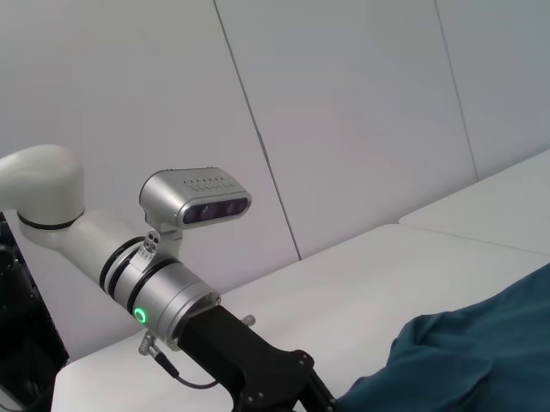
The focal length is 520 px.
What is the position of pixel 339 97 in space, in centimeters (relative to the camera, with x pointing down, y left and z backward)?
(-18.9, -10.2, -88.6)

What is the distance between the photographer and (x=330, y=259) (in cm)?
84.8

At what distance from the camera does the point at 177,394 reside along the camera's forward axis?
58.2 cm

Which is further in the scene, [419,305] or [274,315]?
[274,315]

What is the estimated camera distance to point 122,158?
0.784m

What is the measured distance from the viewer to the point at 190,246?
2.756 feet

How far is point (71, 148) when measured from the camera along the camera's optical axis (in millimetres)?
756

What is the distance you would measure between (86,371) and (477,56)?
831mm

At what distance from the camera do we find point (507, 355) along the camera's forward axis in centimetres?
43.9

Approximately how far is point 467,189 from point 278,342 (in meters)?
0.517

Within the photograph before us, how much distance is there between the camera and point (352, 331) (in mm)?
585

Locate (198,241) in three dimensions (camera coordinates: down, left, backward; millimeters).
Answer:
(54, 132, -844)

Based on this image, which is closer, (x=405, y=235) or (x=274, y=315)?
(x=274, y=315)

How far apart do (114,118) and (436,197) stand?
1.909 feet

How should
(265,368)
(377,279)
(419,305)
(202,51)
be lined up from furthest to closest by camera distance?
(202,51)
(377,279)
(419,305)
(265,368)

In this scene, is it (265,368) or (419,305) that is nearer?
(265,368)

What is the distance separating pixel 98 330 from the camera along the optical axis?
31.83 inches

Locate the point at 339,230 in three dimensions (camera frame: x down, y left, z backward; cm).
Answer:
(3.9, -10.6, -91.9)

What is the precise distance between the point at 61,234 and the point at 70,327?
37.8cm

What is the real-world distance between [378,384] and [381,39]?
62.9 centimetres

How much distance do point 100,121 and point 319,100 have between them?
13.77 inches

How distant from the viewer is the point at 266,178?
866 mm

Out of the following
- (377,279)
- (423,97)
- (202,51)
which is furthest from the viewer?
(423,97)
